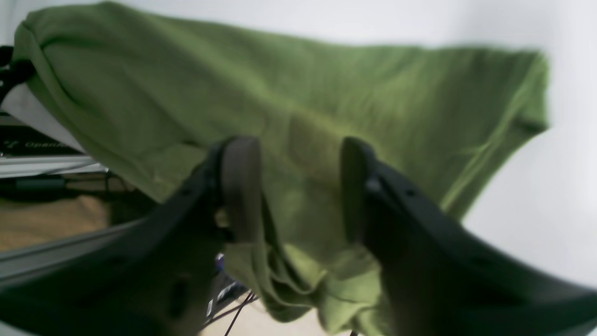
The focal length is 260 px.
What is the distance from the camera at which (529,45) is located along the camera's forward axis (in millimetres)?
151

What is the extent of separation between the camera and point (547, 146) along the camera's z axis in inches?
5.95

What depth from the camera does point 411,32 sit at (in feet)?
0.559

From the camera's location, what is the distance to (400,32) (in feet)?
0.567
